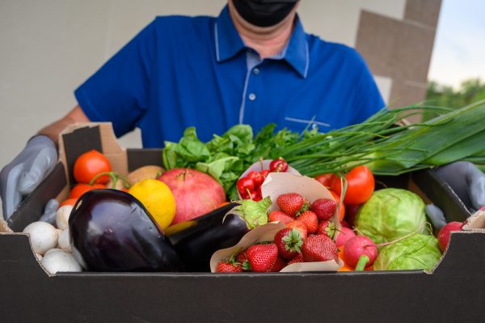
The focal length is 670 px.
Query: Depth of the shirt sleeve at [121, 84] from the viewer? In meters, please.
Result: Close to 1.46 meters.
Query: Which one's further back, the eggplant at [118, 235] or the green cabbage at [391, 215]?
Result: The green cabbage, it's more distant.
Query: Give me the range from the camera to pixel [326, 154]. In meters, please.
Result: Somewhere near 1.10 meters.
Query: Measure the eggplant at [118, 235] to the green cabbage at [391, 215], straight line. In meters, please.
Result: Looks like 0.45 meters.
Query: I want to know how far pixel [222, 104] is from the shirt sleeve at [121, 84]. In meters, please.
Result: They're about 0.23 meters apart.
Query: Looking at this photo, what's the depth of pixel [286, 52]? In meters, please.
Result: Estimated at 1.45 meters.
